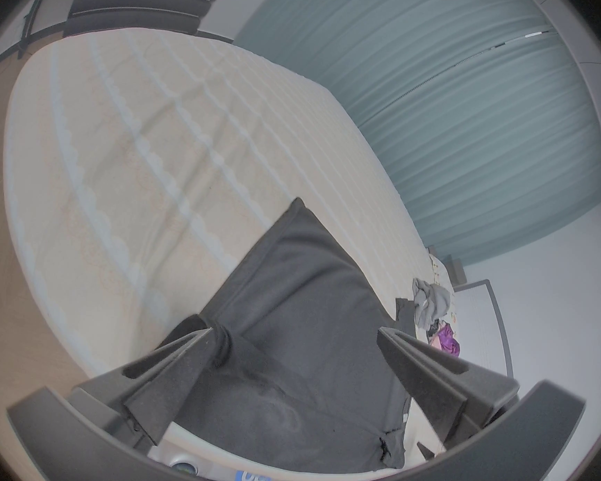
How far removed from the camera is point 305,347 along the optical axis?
0.198 meters

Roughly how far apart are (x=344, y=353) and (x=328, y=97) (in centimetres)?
114.2

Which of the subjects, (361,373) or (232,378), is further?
(361,373)

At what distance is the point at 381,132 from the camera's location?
127.6cm

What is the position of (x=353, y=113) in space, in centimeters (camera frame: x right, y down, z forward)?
(43.8, -104.8, 128.0)

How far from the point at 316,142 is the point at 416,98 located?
1.305 m

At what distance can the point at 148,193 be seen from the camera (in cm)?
13.7

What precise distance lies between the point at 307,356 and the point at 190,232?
191 millimetres

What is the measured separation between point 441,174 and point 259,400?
178.6 cm

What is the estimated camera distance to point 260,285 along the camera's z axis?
0.614ft

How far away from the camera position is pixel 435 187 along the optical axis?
4.306ft

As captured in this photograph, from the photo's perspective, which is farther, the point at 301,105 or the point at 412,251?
the point at 412,251

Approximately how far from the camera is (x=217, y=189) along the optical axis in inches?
7.66

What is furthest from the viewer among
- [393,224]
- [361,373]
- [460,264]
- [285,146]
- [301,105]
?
[460,264]

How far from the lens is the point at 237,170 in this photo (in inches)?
8.88

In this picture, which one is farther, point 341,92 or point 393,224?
point 341,92

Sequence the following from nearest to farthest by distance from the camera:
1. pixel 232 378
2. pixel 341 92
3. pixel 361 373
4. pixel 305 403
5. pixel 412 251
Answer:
1. pixel 232 378
2. pixel 305 403
3. pixel 361 373
4. pixel 412 251
5. pixel 341 92

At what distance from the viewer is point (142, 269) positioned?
0.384 ft

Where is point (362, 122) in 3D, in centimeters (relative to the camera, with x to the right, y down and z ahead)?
(51.7, -97.0, 129.3)

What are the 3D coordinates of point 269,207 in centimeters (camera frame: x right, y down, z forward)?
(-4.3, -4.5, 24.3)

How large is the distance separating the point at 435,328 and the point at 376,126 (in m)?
1.455

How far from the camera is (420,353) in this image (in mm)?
59

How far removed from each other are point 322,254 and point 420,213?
1.659 m
